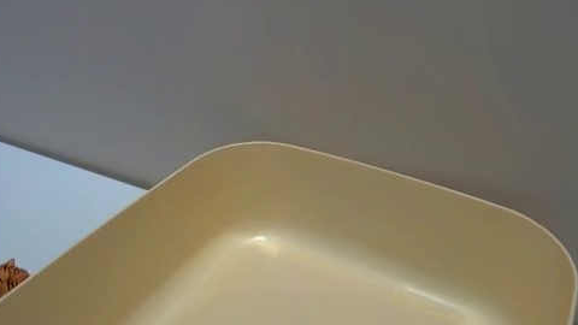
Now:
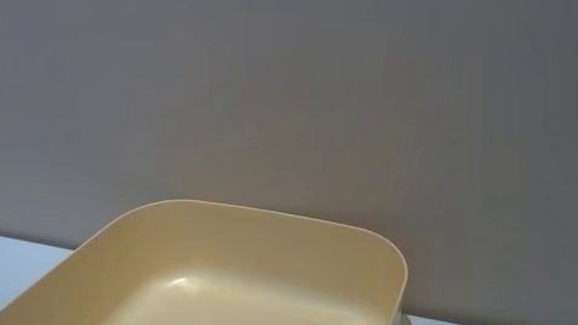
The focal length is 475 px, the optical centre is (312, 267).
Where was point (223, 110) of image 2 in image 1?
[353, 29]
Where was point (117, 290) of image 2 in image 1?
[184, 245]
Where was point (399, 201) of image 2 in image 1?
[570, 179]
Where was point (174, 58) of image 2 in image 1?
out of view
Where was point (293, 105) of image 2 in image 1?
[456, 30]
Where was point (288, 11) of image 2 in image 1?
out of view
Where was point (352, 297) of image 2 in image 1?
[472, 290]
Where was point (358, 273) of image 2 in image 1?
[489, 263]
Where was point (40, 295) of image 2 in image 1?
[98, 246]
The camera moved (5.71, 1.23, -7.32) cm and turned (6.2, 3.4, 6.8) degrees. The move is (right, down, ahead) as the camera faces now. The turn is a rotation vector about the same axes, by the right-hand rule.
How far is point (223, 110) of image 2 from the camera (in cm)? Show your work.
In image 1: (353, 29)
Lens distortion: small
Corrected for the turn = (353, 29) rotated by (-6.2, -3.4, -6.8) degrees = (299, 89)
Shift in x = 299 - 223 = 76 px
Pixels from centre = 299 - 312 = -13 px
Depth = (focal length * move right - pixels from centre * move ahead) / shift = (475 * 5.71 - (-13) * (-7.32)) / 76 = (2712.25 - 95.16) / 76 = 2617.09 / 76 = 34.4 cm
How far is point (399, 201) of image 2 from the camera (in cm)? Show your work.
In image 1: (570, 179)
Lens distortion: small
Corrected for the turn = (570, 179) rotated by (-6.2, -3.4, -6.8) degrees = (522, 206)
Shift in x = 522 - 399 = 123 px
Pixels from centre = 522 - 312 = 210 px
Depth = (focal length * move right - pixels from centre * move ahead) / shift = (475 * 5.71 - 210 * (-7.32)) / 123 = (2712.25 - (-1537.2)) / 123 = 4249.45 / 123 = 34.5 cm
